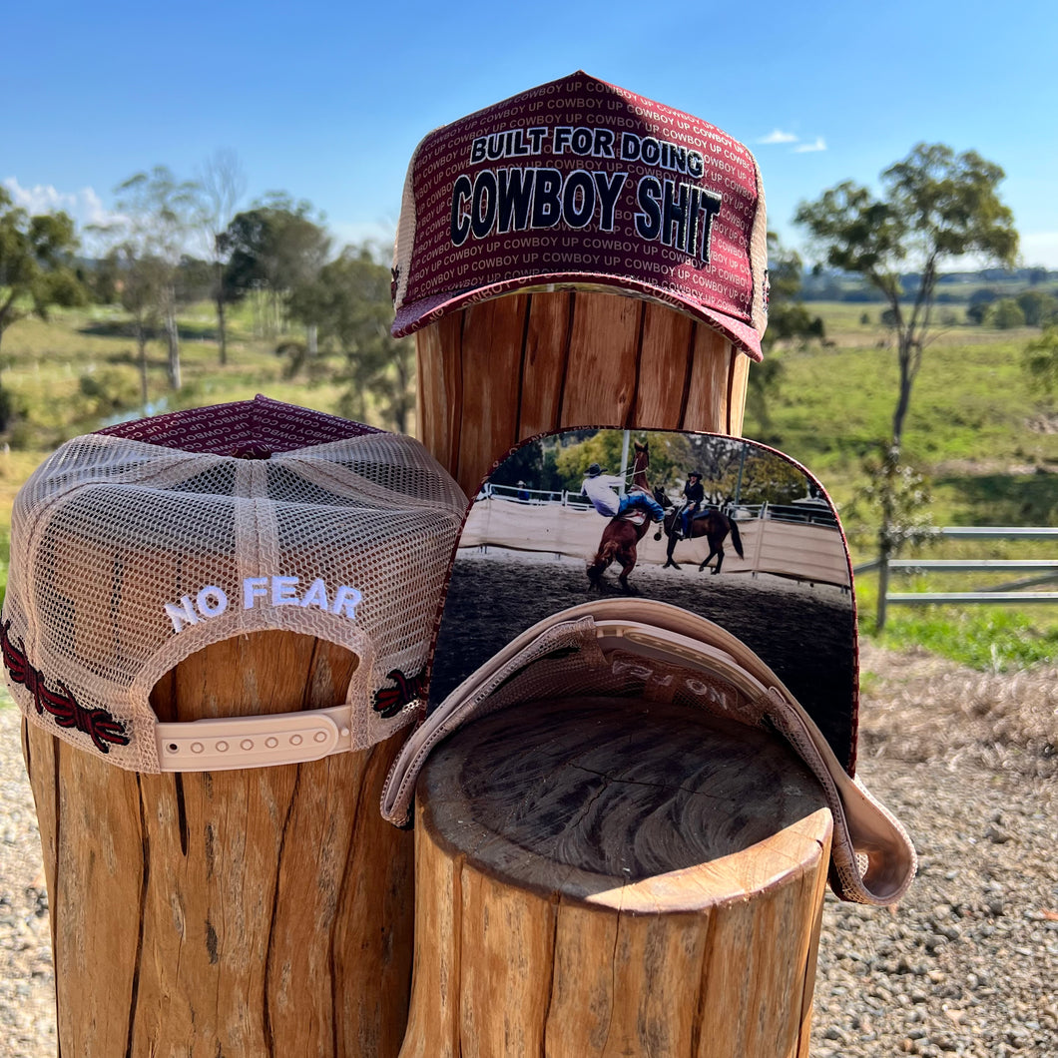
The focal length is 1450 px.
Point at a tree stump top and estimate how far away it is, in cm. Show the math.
Position in the image: (624, 803)
Endpoints: (418, 788), (830, 822)
Span in the image = √((830 - 418)² + (822 - 788)²) = 413 px
True span ≈ 17.4 cm
Depth = focal length · true span / span in the image = 1450 · 17.4 / 413 = 61.1 cm
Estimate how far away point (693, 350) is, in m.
0.730
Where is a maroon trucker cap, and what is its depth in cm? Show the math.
Position in the image: (583, 208)
Endpoints: (405, 201), (764, 217)
Span in the image = √((764 - 405)² + (217 - 201)²) = 359 px
True span ≈ 18.0 cm
Depth = focal length · true span / span in the image = 1450 · 18.0 / 359 = 72.7 cm
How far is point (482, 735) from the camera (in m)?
0.670
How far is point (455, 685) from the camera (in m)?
0.654
